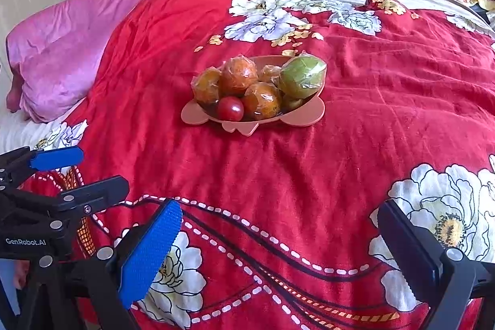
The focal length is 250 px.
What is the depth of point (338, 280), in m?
0.142
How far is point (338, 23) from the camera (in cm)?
39.8
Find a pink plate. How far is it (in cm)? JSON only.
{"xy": [306, 115], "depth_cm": 23.1}
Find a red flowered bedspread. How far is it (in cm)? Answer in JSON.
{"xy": [401, 118], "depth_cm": 21.3}
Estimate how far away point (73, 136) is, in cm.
27.0
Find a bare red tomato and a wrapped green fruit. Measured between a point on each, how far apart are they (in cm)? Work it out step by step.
Bare red tomato: at (230, 108), depth ≈ 24.0 cm
Wrapped green fruit: at (302, 74), depth ≈ 23.3 cm
Offset in the image plane ≈ 7.9 cm
Depth offset = 24.0 − 23.3 = 0.7 cm
Total distance = √(offset in the image plane² + depth offset²) = √(7.9² + 0.7²) = 7.9 cm
